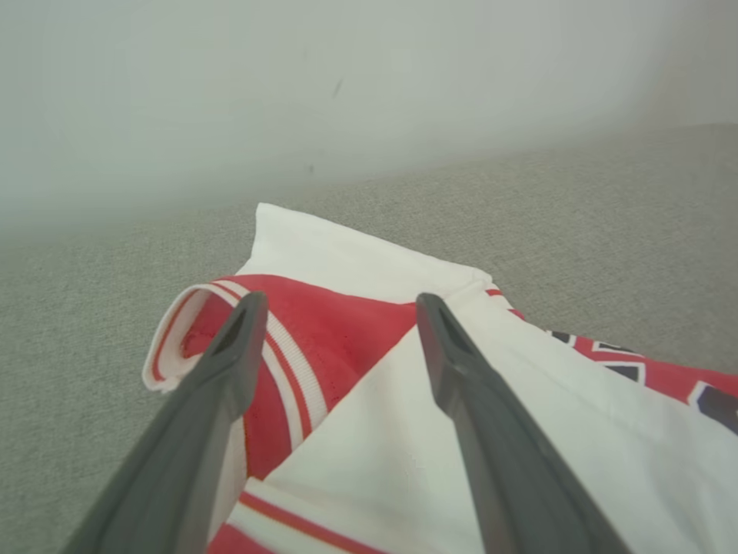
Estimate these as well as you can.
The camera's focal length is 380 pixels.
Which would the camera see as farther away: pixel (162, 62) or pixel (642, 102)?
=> Pixel (642, 102), it's more distant.
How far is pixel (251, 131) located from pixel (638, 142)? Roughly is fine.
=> Roughly 0.38 meters in a straight line.
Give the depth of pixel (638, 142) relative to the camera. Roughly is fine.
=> Roughly 0.38 meters.
